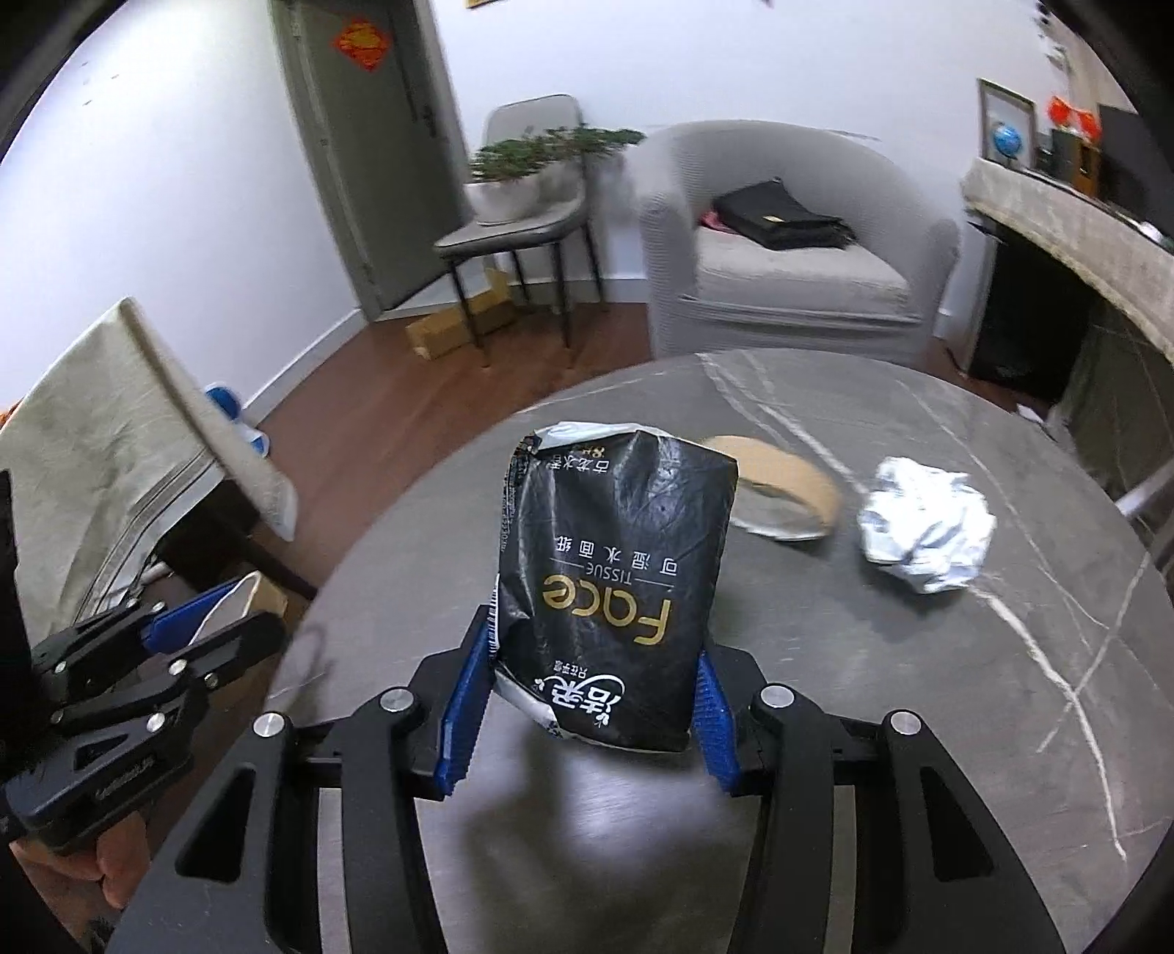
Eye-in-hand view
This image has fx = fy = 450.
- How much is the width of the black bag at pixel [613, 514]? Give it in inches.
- Approximately 2.0 in.
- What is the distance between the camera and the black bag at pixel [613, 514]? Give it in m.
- Looks like 0.102 m.
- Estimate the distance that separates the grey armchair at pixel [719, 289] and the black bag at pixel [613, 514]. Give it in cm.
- I get 85.6 cm.
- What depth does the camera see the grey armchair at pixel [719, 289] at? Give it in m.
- Roughly 0.805 m from the viewpoint.
